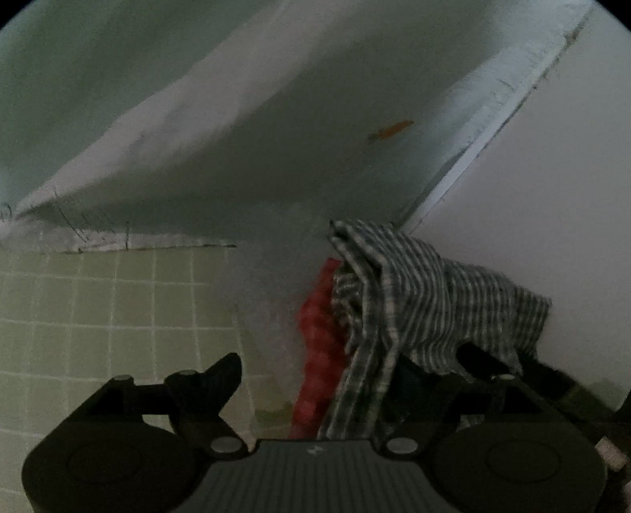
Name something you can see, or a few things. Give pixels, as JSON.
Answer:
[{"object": "blue-and-white plaid garment", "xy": [429, 293]}, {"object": "red cloth", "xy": [318, 329]}]

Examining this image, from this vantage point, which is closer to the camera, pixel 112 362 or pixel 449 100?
pixel 112 362

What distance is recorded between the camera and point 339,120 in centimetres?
30.0

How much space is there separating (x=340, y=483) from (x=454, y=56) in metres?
0.388

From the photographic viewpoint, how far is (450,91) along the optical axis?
30.9cm

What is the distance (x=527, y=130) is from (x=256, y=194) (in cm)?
33.6

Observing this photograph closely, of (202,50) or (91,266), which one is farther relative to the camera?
(91,266)

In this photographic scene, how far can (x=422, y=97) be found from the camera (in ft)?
1.009

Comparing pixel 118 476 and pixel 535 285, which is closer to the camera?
pixel 118 476

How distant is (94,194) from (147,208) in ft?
0.208

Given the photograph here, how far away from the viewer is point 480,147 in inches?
12.64

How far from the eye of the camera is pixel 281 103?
26.4 cm

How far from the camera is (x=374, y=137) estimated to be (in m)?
0.332

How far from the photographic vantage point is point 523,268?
263mm

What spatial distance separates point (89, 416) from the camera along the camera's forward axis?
5.6 cm

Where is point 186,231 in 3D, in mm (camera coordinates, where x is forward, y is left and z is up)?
(315, 145, 30)

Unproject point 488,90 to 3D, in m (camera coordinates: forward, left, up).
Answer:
(0.289, -0.215, 0.216)

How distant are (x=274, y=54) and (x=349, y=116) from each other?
113mm
